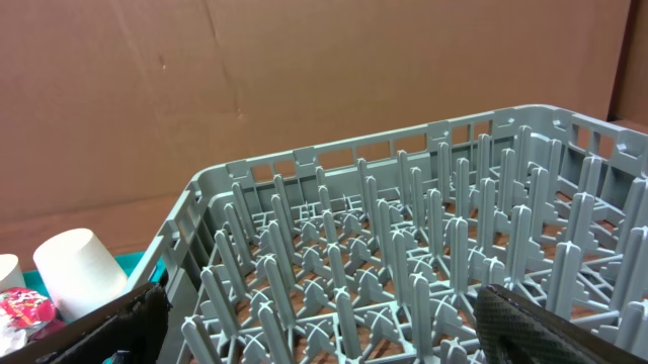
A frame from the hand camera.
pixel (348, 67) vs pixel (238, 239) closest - pixel (238, 239)
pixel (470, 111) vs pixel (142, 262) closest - pixel (142, 262)
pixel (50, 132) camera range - 24 inches
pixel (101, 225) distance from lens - 23 inches
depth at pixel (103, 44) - 21 inches
